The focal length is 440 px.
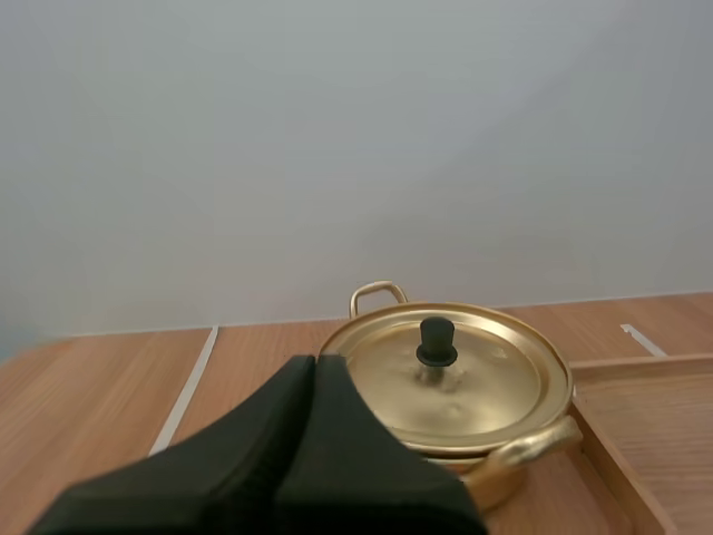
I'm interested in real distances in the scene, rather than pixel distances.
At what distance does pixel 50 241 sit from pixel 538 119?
521 millimetres

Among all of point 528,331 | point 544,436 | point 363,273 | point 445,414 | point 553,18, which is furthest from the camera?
point 363,273

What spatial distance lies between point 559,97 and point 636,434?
308 mm

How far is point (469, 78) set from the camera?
0.410 metres

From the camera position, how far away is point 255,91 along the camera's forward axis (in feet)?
1.332

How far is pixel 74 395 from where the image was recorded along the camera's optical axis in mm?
399

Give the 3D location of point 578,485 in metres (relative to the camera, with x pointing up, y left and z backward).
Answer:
(-0.145, -0.141, -0.283)

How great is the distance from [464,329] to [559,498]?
0.128 metres

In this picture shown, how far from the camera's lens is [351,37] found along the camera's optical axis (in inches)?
15.37

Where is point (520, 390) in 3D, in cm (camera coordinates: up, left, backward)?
(-7.7, -9.7, -26.8)

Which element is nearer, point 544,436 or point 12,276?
point 544,436

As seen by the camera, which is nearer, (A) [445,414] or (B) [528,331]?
(A) [445,414]

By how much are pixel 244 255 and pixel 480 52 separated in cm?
31.2

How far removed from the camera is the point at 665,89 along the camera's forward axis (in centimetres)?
42.3

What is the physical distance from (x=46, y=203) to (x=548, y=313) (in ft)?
1.811

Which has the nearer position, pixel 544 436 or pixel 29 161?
pixel 544 436

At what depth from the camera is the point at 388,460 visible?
0.215 feet

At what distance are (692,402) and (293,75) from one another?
1.426 ft

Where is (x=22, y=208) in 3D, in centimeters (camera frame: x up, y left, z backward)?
(5.9, 35.1, -44.0)

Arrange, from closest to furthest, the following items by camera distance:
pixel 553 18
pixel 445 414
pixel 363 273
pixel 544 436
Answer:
pixel 544 436 < pixel 445 414 < pixel 553 18 < pixel 363 273

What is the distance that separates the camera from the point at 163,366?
17.18 inches

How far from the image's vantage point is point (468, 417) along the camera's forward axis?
0.246 metres

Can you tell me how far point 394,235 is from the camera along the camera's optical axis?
1.548 feet
